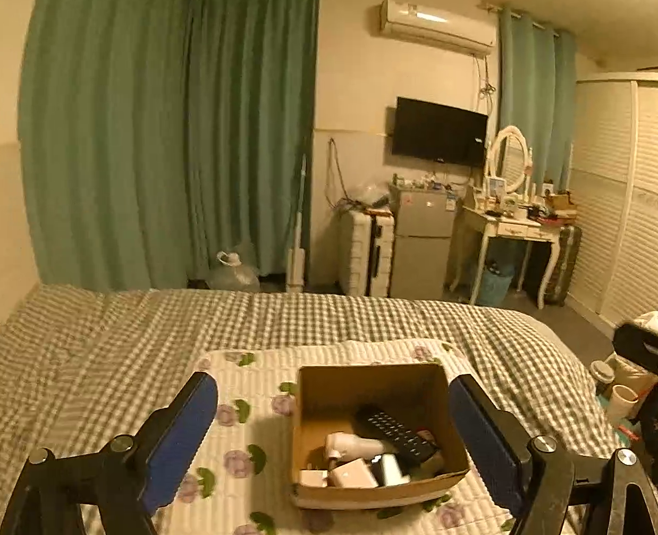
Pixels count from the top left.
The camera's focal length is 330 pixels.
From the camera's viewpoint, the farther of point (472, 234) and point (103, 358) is point (472, 234).
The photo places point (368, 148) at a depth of 7.4ft.
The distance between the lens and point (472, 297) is 7.3ft.
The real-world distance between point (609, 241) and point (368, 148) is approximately 6.6ft.
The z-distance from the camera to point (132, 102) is 4.2ft.
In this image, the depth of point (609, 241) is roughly 6.0ft.
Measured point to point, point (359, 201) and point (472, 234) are 2.9ft apart.
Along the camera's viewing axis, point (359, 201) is 7.2ft out.
